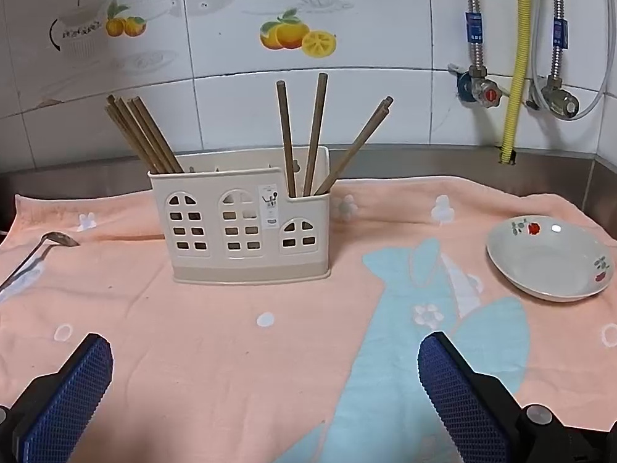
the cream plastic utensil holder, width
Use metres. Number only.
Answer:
0.187
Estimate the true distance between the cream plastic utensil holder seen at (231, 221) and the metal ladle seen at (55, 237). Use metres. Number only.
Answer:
0.312
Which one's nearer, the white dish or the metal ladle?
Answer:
white dish
